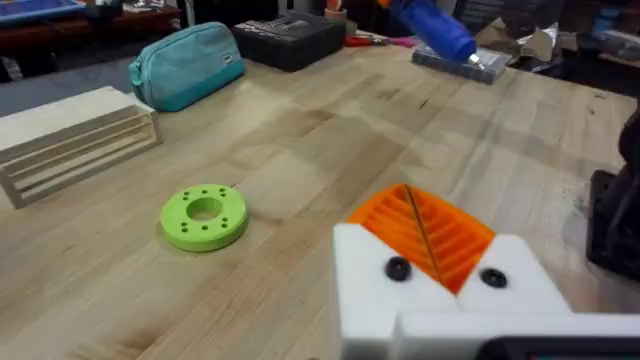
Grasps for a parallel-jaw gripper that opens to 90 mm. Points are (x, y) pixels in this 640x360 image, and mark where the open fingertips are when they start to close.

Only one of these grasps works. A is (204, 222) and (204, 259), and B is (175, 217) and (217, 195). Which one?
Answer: A

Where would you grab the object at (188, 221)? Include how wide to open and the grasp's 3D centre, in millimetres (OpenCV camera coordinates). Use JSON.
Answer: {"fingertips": [[190, 265], [202, 216]], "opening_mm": 67, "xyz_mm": [-122, 57, 370]}

